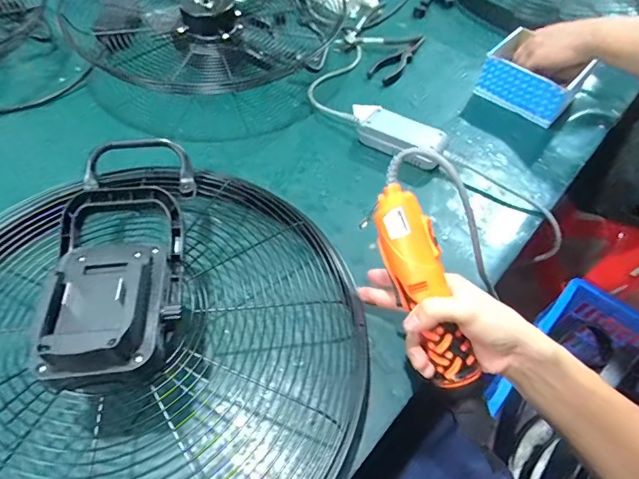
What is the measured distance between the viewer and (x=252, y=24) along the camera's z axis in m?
0.711

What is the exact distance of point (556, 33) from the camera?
0.574m

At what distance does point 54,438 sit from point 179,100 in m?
0.485

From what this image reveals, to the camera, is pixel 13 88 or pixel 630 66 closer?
pixel 630 66

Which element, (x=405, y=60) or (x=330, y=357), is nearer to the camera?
(x=330, y=357)

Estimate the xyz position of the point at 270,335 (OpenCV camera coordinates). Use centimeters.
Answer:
(-5.2, 10.2, 43.6)

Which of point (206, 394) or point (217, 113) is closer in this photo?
point (206, 394)

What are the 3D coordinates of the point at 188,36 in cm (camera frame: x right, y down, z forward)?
(-21.2, -33.1, 66.7)

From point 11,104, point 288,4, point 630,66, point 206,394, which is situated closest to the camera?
point 206,394

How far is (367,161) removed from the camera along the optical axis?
0.586 meters

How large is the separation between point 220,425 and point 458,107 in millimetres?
583

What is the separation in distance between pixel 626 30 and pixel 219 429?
0.658 m

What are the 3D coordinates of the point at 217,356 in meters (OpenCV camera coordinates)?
(-0.103, 0.118, 0.415)

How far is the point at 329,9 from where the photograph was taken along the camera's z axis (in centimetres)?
79.4

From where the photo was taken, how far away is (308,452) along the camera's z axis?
0.370 meters

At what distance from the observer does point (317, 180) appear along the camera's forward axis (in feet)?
1.863

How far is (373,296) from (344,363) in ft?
0.245

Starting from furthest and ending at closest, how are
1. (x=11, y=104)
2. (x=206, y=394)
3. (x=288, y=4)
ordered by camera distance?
(x=288, y=4)
(x=11, y=104)
(x=206, y=394)

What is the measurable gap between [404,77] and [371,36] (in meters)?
0.122

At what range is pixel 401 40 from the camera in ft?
2.429

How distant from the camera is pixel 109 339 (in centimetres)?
29.4

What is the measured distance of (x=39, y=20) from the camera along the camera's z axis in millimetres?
706

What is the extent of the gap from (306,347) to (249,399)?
7.6 cm
